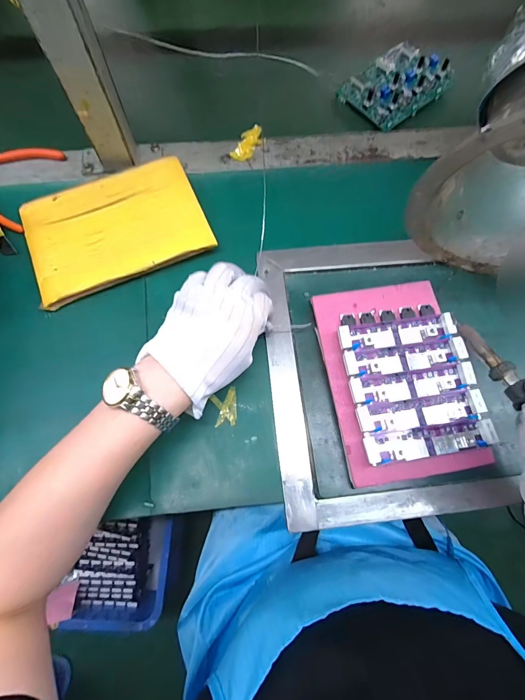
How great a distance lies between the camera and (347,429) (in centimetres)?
33.3

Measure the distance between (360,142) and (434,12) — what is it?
362 mm

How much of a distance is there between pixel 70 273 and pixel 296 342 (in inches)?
10.08

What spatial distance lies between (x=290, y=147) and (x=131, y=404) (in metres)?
0.386

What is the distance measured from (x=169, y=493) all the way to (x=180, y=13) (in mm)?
746

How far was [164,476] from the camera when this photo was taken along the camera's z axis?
32.2 centimetres

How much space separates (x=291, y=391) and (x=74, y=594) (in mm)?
817

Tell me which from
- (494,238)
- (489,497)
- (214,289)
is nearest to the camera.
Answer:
(214,289)

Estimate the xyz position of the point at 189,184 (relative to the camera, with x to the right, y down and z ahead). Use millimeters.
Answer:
(-88, -199, 412)

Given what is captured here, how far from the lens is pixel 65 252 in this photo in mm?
378

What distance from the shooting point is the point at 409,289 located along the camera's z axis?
1.264ft

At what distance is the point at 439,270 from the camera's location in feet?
1.347

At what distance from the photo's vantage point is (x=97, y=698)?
2.704 feet

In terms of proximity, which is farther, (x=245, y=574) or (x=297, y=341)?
(x=245, y=574)

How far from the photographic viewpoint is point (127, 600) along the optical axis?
825 mm

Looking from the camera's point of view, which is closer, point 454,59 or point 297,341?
point 297,341

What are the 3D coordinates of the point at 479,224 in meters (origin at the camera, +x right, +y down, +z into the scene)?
(0.239, -0.139, 0.377)

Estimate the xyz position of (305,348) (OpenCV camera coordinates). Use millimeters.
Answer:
(47, -2, 373)

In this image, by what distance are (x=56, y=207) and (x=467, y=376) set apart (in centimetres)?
48.3

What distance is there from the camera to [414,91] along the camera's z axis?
1.538 ft

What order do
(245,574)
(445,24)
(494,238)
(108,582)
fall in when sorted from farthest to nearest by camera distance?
(108,582) > (445,24) > (245,574) > (494,238)

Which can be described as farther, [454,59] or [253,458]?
[454,59]

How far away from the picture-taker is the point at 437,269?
1.348 ft
